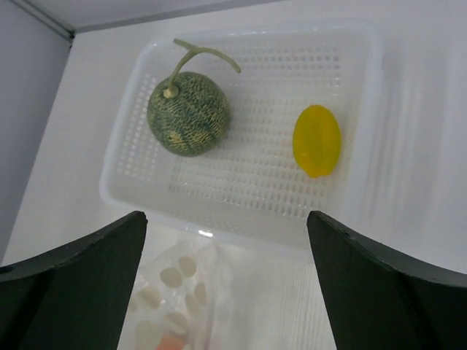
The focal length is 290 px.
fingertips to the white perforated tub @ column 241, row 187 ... 28.1 centimeters
